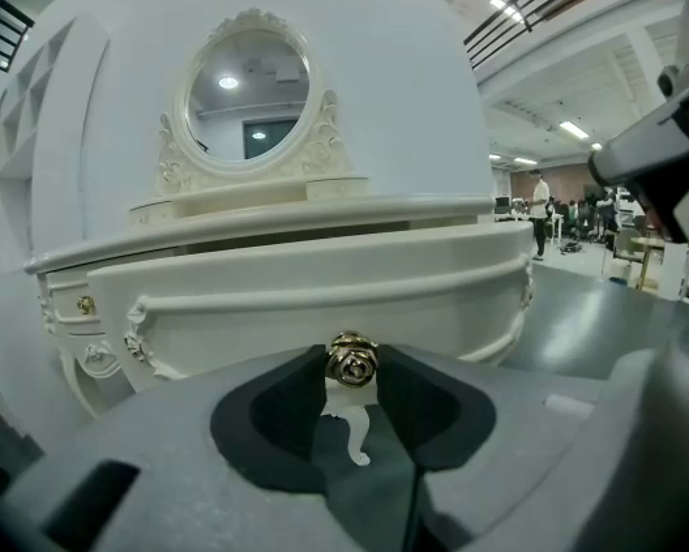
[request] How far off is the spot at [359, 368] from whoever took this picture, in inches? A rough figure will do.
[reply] 4
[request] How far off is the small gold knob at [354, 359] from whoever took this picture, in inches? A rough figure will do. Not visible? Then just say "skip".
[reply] 4
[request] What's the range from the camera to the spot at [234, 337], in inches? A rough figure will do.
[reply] 5
